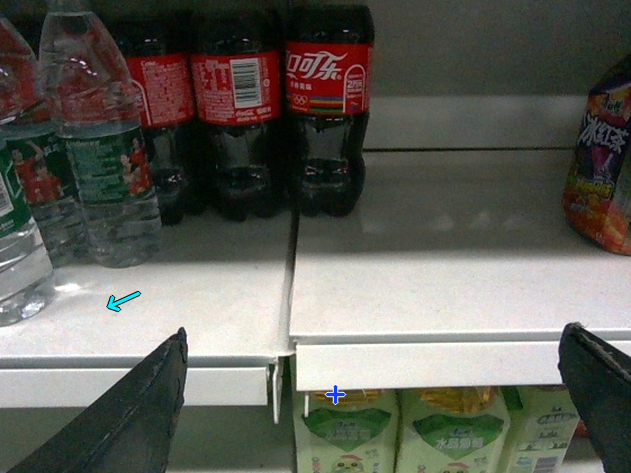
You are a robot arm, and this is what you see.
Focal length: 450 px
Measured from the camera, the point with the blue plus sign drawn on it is 366 millimetres away.
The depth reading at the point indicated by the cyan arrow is 338 millimetres.
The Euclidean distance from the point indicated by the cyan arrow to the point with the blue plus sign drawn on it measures 189 millimetres.
